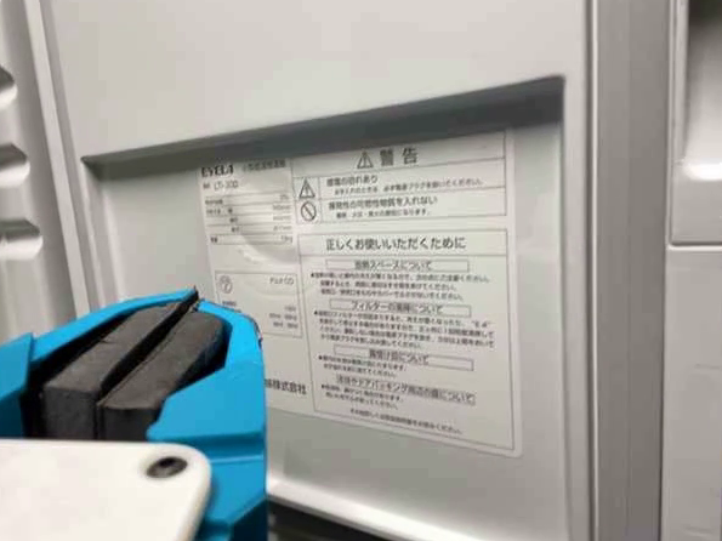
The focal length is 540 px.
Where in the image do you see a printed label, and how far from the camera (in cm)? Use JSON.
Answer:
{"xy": [410, 335], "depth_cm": 21.3}

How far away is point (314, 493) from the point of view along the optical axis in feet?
0.84

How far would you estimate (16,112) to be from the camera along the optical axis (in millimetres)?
253

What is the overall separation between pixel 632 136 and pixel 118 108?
230 millimetres

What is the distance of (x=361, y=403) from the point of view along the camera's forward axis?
23.3 centimetres

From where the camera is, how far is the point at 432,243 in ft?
0.66

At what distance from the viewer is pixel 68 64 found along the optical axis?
276 millimetres

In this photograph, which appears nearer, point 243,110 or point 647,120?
point 647,120

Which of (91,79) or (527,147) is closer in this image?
(527,147)

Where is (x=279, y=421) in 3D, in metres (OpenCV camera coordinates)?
(-0.039, 0.072, 0.260)

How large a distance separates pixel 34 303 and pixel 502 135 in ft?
0.77

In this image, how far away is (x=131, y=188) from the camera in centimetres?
27.8

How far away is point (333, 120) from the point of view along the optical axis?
20.7cm

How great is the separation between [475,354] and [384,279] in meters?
0.04

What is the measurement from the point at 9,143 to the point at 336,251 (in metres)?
0.17

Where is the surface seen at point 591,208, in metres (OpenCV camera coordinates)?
(0.070, -0.019, 0.170)

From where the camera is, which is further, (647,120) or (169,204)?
(169,204)

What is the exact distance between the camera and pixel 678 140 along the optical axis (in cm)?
15.7
